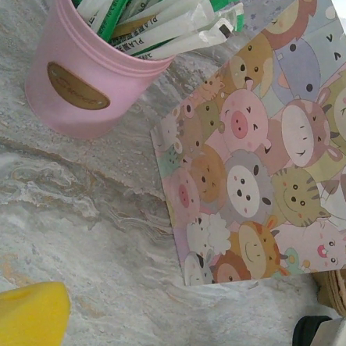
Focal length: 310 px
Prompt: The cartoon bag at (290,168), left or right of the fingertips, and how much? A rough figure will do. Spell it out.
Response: two inches right

